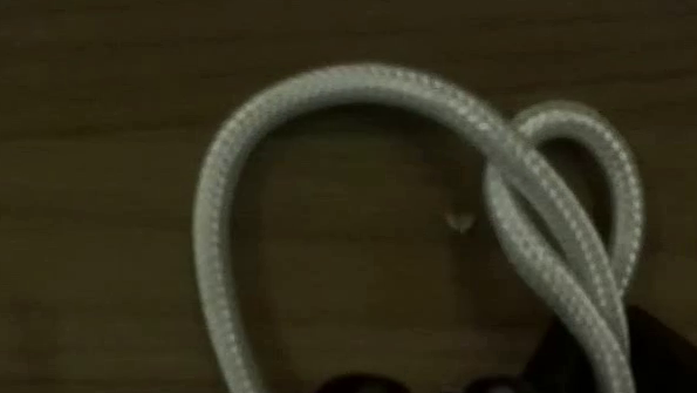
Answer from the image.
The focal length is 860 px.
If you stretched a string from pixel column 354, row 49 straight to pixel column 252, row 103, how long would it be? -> ~2.1 cm
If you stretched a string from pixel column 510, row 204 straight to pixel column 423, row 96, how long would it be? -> ~2.5 cm
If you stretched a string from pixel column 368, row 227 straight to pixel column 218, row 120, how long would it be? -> ~3.4 cm
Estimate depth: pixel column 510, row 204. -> ~15.3 cm
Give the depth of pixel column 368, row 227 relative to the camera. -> ~16.5 cm
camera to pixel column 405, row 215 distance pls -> ~16.3 cm
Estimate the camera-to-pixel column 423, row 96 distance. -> ~15.2 cm
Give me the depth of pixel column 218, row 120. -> ~16.3 cm
